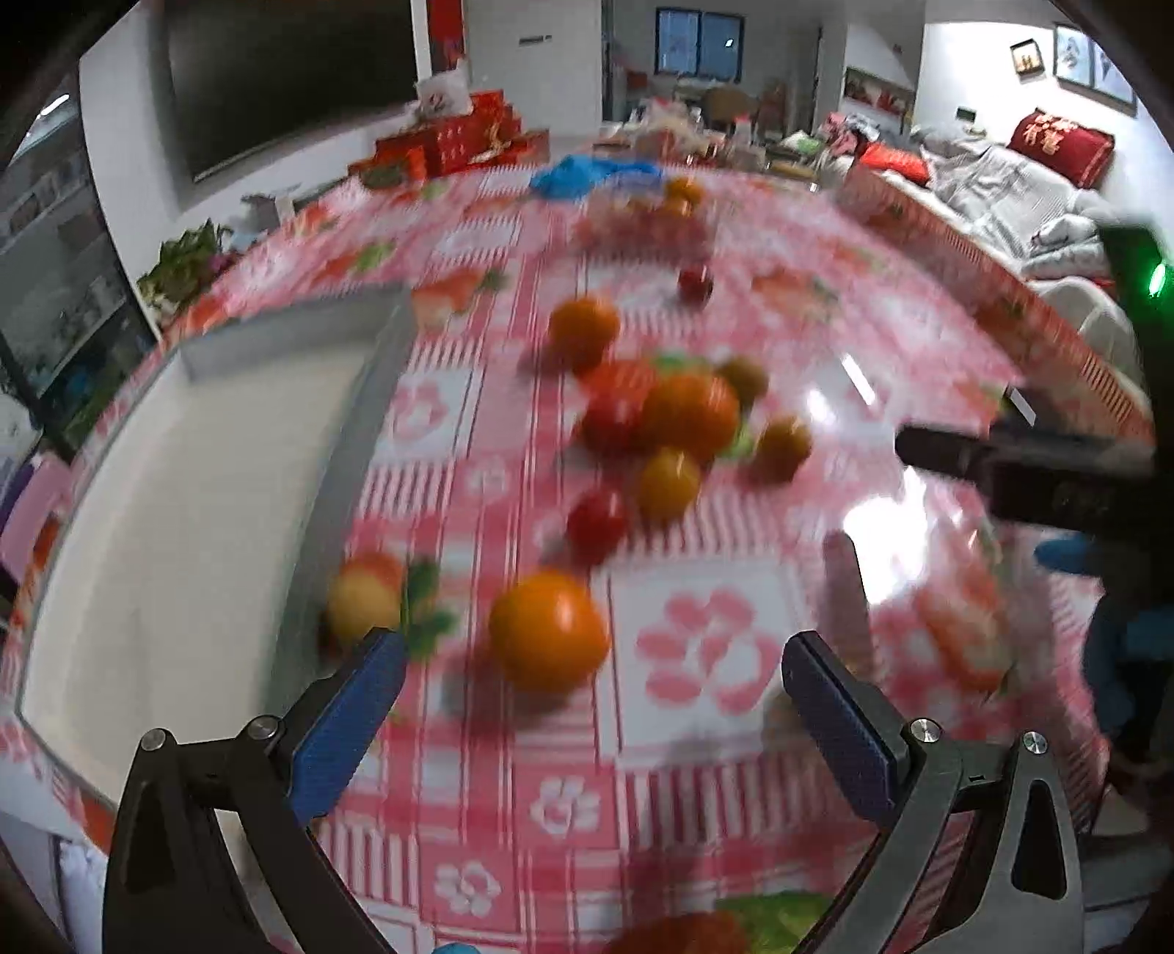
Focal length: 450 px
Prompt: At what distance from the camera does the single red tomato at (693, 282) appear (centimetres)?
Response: 26.2

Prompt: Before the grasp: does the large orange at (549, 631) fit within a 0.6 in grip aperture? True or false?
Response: false

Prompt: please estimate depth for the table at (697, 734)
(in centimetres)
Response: 12.8

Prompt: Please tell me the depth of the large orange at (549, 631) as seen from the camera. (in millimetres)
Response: 116

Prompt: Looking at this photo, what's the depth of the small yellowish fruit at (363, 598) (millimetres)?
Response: 133

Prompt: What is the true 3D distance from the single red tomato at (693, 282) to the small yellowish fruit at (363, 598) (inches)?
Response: 10.1

